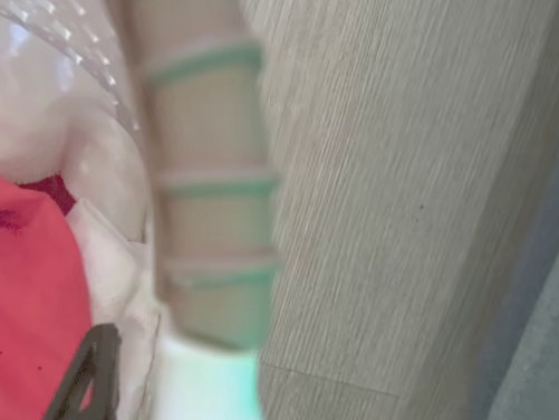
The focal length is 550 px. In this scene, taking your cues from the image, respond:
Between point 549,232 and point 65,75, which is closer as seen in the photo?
point 65,75

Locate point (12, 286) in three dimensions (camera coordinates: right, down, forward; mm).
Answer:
(-81, 23, 156)

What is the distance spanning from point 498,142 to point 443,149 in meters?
0.032

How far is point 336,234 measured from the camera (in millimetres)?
367

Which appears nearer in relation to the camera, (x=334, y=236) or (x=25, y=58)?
(x=25, y=58)

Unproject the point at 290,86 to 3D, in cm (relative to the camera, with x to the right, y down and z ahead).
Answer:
(0.5, -7.6, 35.9)

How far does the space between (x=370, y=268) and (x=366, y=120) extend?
0.092 meters

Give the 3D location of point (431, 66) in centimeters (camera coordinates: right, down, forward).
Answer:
(8.6, -8.4, 36.8)

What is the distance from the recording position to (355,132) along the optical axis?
1.199 feet

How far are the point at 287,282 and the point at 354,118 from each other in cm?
10.9

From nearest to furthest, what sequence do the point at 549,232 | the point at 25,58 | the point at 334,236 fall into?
the point at 25,58 < the point at 549,232 < the point at 334,236

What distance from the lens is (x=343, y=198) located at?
0.367m

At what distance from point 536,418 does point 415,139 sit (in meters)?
0.192

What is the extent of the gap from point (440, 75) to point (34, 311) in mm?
291

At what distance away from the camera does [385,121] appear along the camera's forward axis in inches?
14.45

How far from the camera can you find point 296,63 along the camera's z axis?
0.359 m

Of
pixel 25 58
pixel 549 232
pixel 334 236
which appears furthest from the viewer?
pixel 334 236

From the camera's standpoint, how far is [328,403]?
1.223 feet

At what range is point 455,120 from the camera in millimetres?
372

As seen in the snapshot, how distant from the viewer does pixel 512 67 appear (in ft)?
1.228

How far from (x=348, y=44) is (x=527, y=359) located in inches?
8.28

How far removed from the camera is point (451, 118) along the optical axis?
37.2cm
